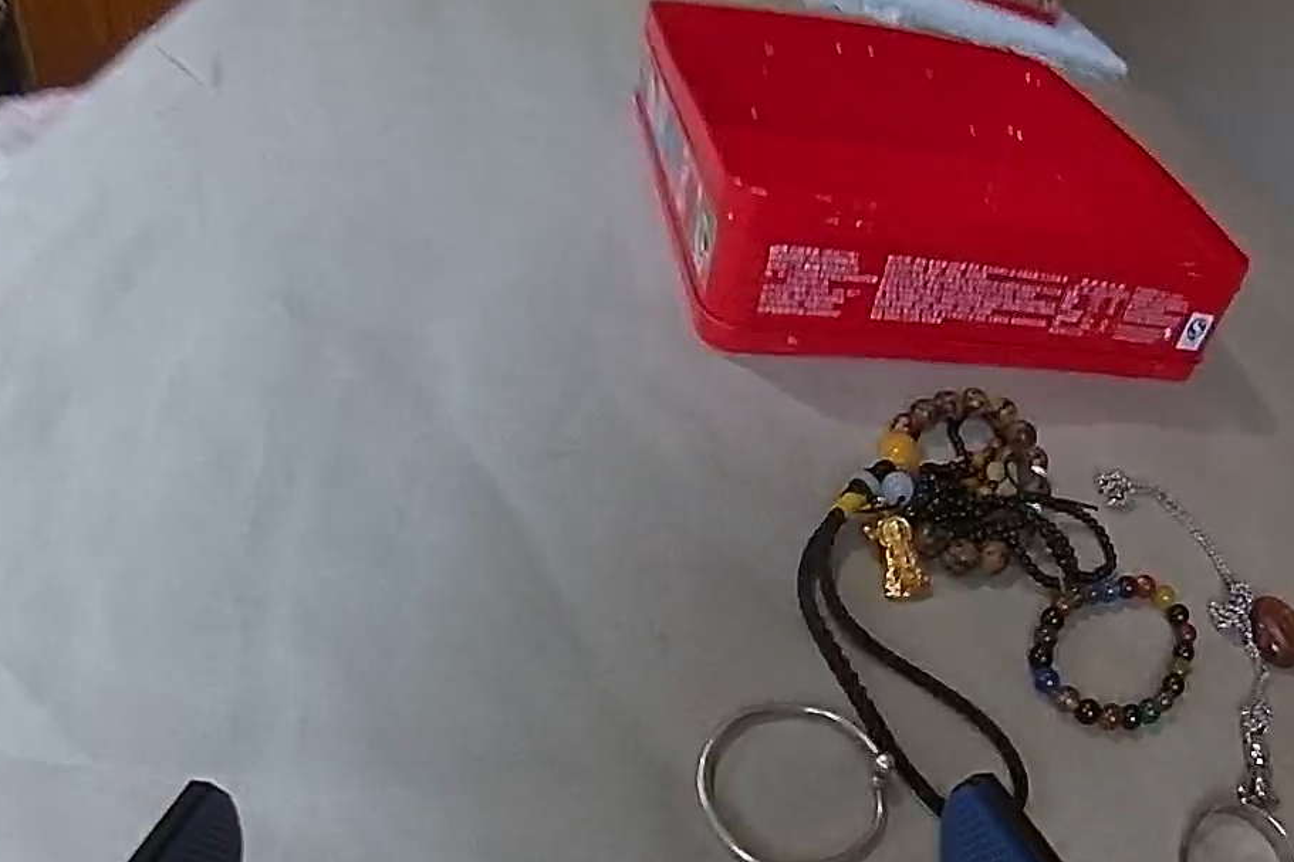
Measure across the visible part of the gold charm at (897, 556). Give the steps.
Real span ≈ 2.6 cm
Opposite edges: (885, 515), (909, 598)
Span in pixels = √((909 − 885)² + (598 − 515)²) = 86 px
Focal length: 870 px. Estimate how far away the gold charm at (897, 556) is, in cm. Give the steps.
Distance from the camera = focal length × real span ÷ span in pixels = 870 × 2.6 ÷ 86 = 26.3 cm
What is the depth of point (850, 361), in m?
0.317
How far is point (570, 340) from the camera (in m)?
0.310
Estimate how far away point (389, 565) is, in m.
0.241
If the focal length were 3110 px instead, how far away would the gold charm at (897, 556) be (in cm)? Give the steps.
Distance from the camera = focal length × real span ÷ span in pixels = 3110 × 2.6 ÷ 86 = 94.0 cm
